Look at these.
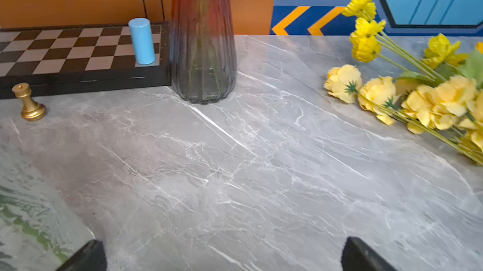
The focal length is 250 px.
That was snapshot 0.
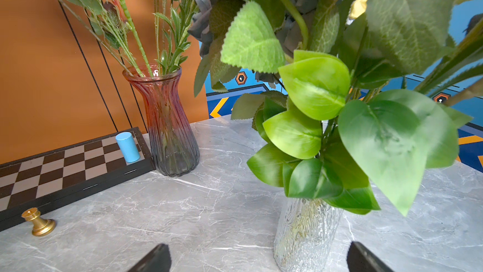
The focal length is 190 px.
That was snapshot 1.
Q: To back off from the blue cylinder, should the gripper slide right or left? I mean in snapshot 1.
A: right
